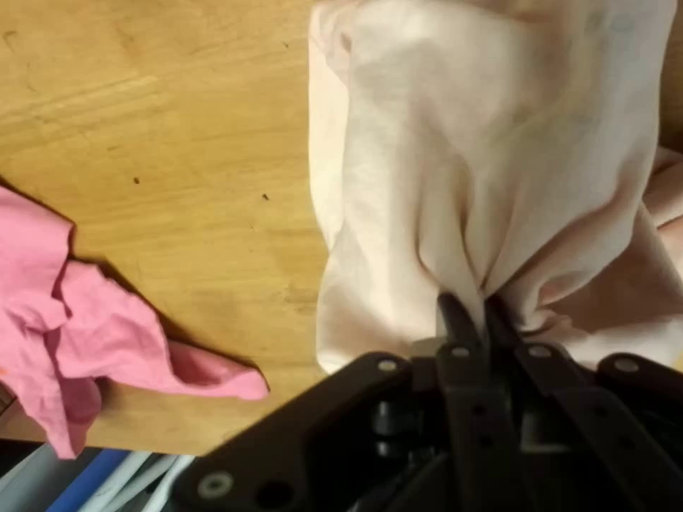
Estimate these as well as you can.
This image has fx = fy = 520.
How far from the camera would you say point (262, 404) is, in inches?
Approximately 18.5 inches.
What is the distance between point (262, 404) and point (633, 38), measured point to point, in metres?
Just about 0.412 metres.
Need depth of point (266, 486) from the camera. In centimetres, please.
It's roughly 8.6 centimetres from the lens.
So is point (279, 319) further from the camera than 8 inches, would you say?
yep
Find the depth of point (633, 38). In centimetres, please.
Approximately 14.0 centimetres.
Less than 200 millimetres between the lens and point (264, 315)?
nope
